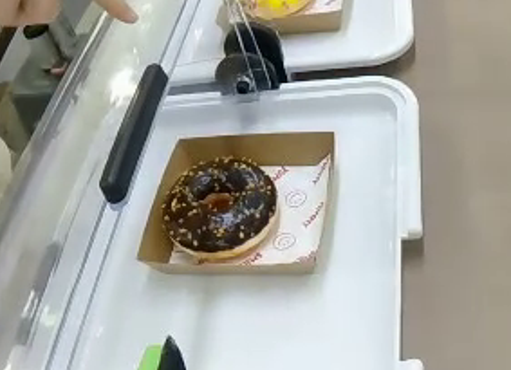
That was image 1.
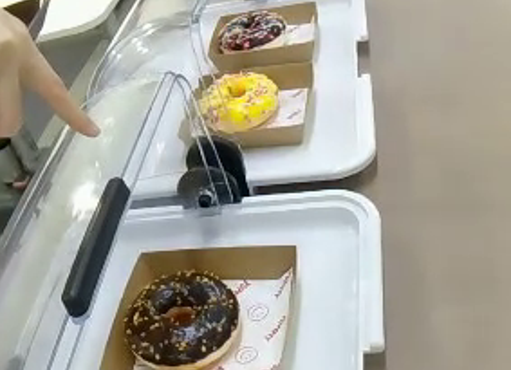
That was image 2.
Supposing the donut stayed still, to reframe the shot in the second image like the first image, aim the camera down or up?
down
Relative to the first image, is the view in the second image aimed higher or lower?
higher
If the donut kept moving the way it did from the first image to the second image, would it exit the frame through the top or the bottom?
the bottom
